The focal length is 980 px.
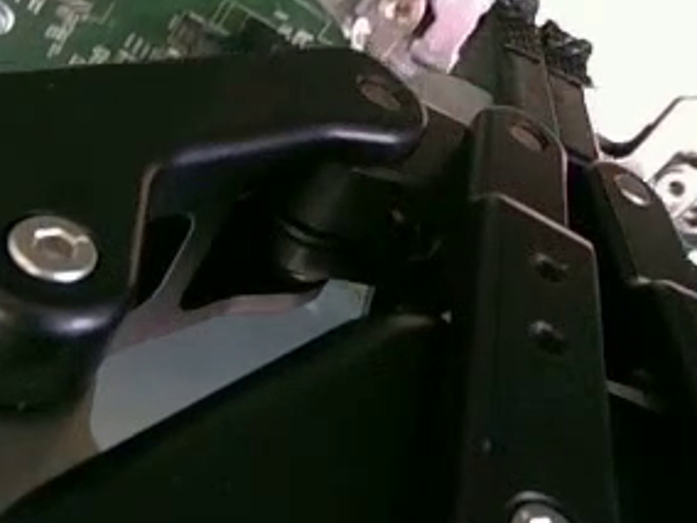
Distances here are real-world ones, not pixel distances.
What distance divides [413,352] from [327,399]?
0.036 ft

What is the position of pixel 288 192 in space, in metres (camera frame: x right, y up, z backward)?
(-0.006, 0.008, -0.108)

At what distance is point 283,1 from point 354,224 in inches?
3.66

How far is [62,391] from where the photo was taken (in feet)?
0.252

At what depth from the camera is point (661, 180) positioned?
0.197 metres

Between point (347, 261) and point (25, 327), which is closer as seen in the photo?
point (25, 327)

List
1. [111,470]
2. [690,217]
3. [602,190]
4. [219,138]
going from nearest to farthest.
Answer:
[111,470] < [219,138] < [602,190] < [690,217]

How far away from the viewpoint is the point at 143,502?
6.5 cm

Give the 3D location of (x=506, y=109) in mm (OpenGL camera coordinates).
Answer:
(20, 19, -121)

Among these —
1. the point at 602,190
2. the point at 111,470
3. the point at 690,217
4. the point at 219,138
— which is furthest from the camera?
the point at 690,217

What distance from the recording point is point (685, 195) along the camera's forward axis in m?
0.199

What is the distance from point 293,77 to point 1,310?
0.158 feet

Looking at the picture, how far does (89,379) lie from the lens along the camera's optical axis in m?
0.079

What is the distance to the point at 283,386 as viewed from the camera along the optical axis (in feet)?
0.254

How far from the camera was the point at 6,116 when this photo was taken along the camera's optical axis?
0.278 feet

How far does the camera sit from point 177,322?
0.103 m

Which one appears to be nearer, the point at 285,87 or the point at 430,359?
the point at 430,359

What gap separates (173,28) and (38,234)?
0.128 m

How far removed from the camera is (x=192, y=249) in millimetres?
100

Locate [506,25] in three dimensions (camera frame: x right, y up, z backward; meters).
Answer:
(0.025, 0.037, -0.150)

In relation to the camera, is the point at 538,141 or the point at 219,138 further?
the point at 538,141

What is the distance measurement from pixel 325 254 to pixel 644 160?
0.106 meters

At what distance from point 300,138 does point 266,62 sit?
1.3 cm
